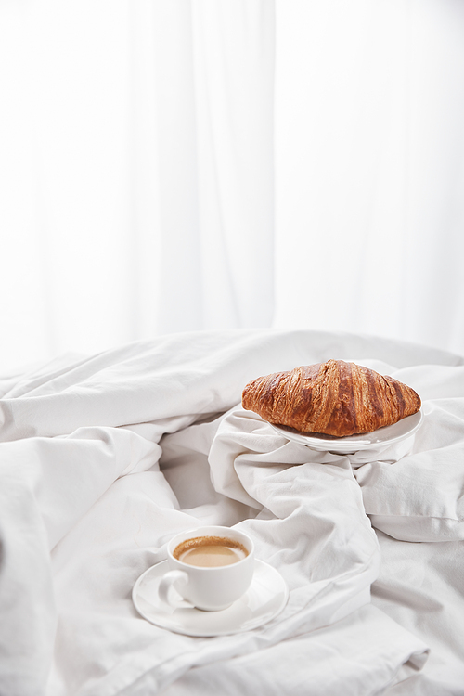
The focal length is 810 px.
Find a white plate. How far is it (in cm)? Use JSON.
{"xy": [355, 441], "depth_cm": 73.4}
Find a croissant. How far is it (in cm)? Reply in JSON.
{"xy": [330, 399], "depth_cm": 73.9}
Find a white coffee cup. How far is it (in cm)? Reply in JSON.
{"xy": [203, 569], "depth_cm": 58.0}
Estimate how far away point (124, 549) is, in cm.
68.8
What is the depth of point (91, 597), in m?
0.645
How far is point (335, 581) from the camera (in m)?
0.628
